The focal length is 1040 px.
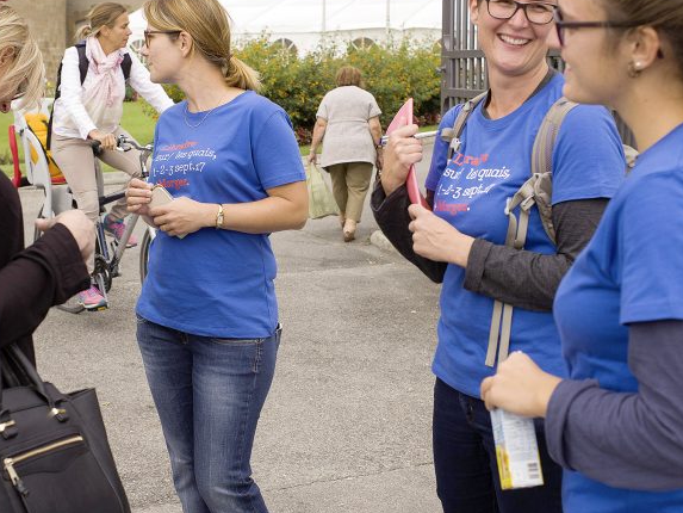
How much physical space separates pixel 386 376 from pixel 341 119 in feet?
18.4

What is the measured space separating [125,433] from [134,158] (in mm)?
3533

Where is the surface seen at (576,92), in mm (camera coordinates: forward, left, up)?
(1781, -395, 277)

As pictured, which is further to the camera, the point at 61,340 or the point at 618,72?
the point at 61,340

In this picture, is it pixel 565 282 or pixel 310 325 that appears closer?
pixel 565 282

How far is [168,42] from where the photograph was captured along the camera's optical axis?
10.9 feet

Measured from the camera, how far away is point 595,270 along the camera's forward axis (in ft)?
5.44

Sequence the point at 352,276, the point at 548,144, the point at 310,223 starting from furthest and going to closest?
the point at 310,223 → the point at 352,276 → the point at 548,144

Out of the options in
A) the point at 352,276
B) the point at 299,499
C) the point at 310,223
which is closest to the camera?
the point at 299,499

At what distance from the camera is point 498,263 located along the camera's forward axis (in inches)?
97.3

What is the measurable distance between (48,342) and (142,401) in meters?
1.46

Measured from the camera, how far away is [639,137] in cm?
172

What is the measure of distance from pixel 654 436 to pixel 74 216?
4.05 ft

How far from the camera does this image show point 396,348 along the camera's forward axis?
6.85 metres

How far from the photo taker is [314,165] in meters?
11.1

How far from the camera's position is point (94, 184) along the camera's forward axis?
26.4ft

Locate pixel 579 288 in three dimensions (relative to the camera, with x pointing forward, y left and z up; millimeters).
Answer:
(1688, -378, -50)

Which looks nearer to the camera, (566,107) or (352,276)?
(566,107)

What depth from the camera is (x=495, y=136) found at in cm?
263

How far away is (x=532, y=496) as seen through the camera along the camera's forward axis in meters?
2.50

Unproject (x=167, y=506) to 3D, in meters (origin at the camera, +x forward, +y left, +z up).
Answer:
(4.46, 0.75, -1.08)

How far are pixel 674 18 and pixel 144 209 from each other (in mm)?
2061

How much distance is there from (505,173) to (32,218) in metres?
10.0
